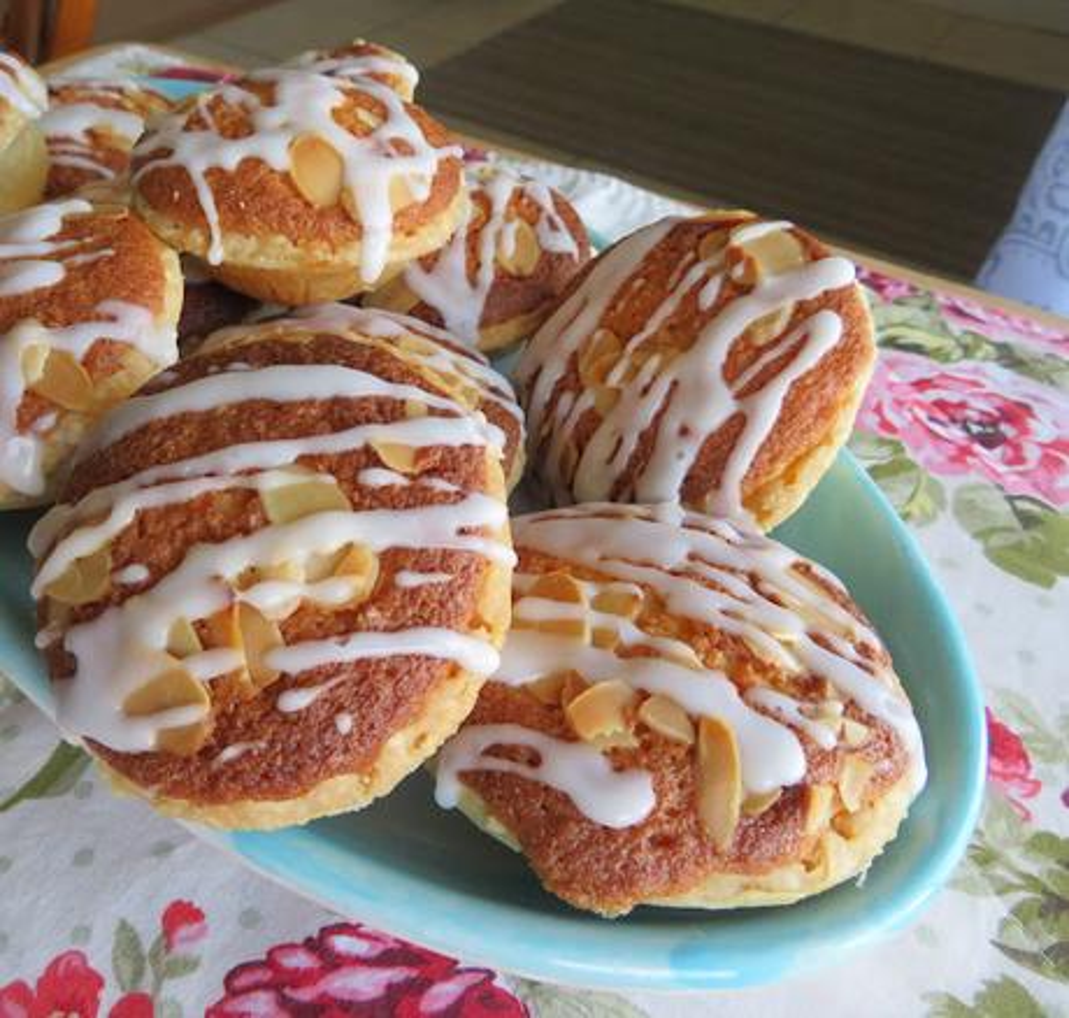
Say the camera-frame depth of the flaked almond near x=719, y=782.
approximately 27 cm
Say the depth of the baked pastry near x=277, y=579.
approximately 27 cm
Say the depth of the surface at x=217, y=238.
approximately 32 cm
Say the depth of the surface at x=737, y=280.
approximately 33 cm
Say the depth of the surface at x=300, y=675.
approximately 27 cm
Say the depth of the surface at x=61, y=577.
approximately 28 cm
